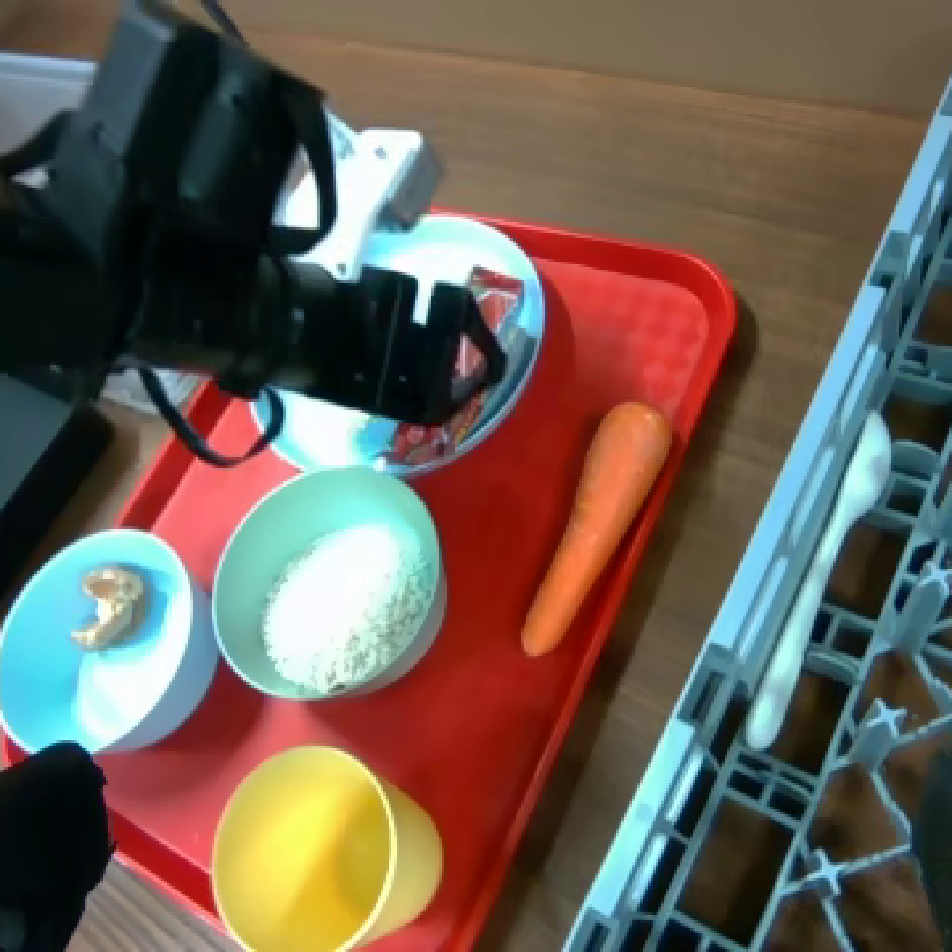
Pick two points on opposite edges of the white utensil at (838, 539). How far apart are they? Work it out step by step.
True size ≈ 15.0 cm
Edges: (753, 748), (885, 427)
Size in pixels = sqrt((885 - 753)^2 + (748 - 427)^2) = 347 px
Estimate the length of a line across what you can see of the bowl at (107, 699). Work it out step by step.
True size ≈ 11.5 cm
Edges: (104, 532), (104, 752)
Size in pixels = 752 - 532 = 220 px
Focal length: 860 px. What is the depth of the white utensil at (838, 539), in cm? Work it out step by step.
Depth = focal length * true size / size in pixels = 860 * 15.0 / 347 = 37.2 cm
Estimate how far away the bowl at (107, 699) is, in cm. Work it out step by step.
Depth = focal length * true size / size in pixels = 860 * 11.5 / 220 = 45.0 cm
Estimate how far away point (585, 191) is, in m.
0.541
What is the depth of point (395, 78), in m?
0.647
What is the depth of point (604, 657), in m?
0.402
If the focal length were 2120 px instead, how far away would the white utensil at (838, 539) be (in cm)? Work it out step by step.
Depth = focal length * true size / size in pixels = 2120 * 15.0 / 347 = 91.6 cm
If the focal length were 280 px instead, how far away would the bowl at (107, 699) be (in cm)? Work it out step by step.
Depth = focal length * true size / size in pixels = 280 * 11.5 / 220 = 14.6 cm
